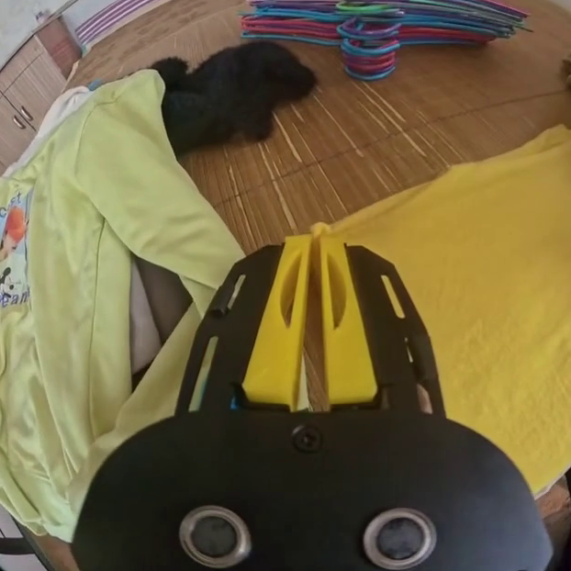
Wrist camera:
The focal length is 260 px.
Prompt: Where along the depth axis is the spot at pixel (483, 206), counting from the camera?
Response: It's about 16.4 cm away.

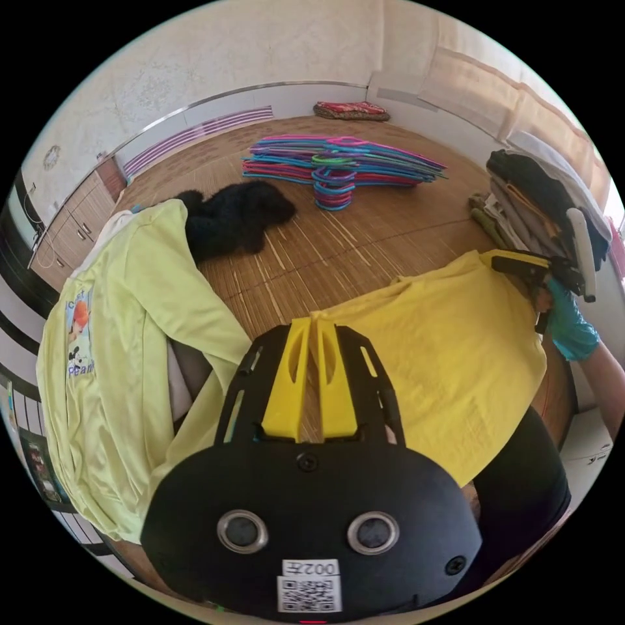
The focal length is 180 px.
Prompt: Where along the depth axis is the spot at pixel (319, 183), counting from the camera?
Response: It's about 26.6 cm away.

